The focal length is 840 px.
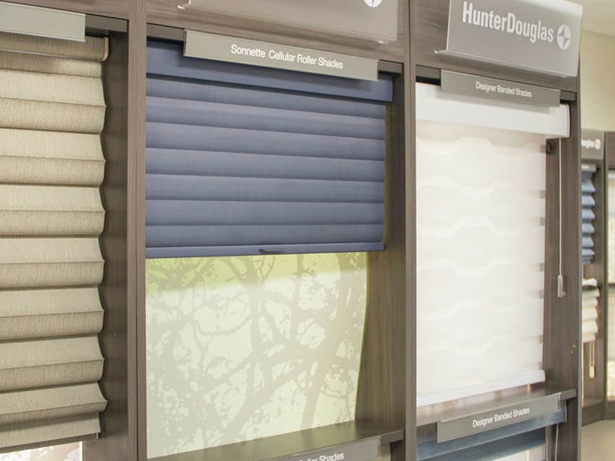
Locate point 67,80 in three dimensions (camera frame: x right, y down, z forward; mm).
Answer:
(-551, -345, 1935)

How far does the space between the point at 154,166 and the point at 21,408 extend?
25.0 inches

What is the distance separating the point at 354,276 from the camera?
263cm

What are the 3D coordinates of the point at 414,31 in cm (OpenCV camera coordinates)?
(32, -60, 253)

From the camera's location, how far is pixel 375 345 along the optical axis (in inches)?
103

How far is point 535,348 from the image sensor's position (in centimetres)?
318

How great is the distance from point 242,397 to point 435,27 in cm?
126

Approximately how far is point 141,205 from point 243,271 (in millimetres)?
540

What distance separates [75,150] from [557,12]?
181 centimetres

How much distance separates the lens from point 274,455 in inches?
87.6

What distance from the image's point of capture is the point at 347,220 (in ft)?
8.04

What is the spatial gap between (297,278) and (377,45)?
73 centimetres

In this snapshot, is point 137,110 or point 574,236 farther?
point 574,236

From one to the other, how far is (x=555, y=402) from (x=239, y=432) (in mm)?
1253

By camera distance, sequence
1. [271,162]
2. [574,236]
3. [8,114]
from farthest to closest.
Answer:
[574,236] → [271,162] → [8,114]

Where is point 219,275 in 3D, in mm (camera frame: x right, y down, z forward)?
(-242, 124, 2339)

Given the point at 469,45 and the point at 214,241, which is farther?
the point at 469,45

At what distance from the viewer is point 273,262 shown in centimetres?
246

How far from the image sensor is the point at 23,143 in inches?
73.8

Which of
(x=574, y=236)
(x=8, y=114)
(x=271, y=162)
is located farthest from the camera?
(x=574, y=236)

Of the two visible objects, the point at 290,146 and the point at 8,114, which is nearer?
the point at 8,114

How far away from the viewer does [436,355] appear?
9.20ft

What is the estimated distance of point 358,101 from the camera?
2475mm
